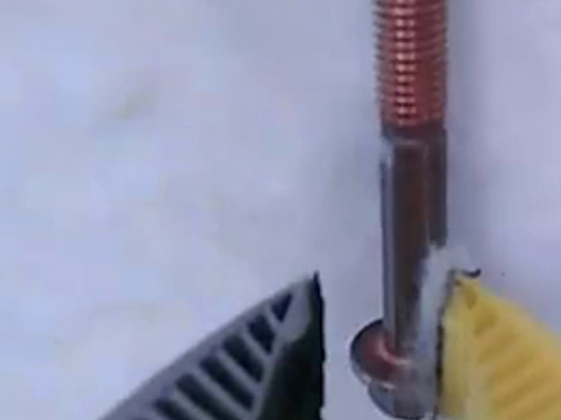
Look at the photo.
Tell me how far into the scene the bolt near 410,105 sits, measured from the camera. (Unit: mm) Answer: It's about 130 millimeters away.
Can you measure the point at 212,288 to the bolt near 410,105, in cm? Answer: Close to 5.1 centimeters.
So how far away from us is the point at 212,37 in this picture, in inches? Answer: It's roughly 5.5 inches from the lens.
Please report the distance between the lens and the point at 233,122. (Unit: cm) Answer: Looks like 14.5 centimeters.
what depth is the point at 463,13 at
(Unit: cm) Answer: Roughly 12.8 centimeters.
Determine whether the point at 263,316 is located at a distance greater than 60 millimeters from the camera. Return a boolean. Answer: True
